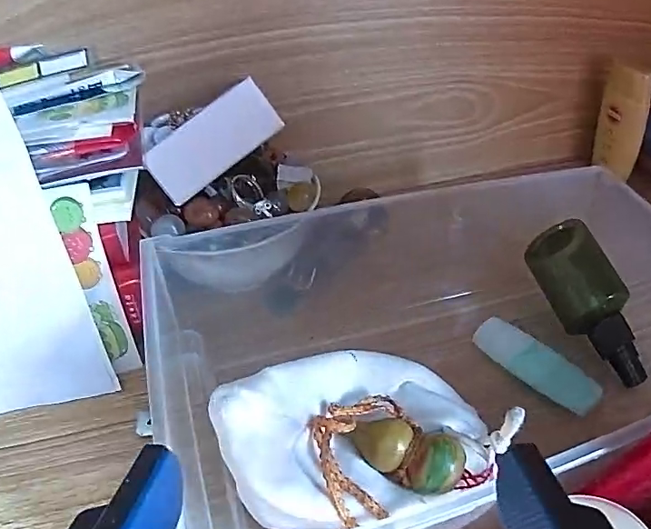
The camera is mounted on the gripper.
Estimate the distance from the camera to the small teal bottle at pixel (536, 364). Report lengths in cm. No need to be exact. 26
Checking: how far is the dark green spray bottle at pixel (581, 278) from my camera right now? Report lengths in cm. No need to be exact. 27
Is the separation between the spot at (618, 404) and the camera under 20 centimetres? No.
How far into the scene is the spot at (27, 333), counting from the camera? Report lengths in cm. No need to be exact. 24
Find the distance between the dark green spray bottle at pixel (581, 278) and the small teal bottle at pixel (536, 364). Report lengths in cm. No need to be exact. 5
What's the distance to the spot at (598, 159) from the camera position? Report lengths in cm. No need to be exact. 43
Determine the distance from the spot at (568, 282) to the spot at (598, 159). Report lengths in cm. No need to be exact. 21
